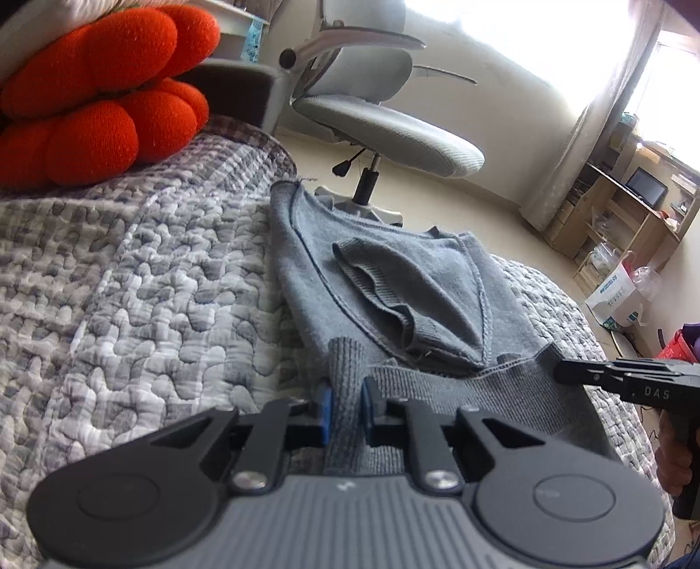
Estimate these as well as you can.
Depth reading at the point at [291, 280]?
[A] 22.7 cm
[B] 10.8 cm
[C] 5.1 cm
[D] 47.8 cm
A
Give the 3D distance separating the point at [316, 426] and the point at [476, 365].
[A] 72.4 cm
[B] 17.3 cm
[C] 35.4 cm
B
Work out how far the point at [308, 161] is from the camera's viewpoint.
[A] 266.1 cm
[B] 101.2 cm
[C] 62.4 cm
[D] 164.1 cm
D
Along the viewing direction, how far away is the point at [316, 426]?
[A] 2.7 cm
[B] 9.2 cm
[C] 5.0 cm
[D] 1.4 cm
B
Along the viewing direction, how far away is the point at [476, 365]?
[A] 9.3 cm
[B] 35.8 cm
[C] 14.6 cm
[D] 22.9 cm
D
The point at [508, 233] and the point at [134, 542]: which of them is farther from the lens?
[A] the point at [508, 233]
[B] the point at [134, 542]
A
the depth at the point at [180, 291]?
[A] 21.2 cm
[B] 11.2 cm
A
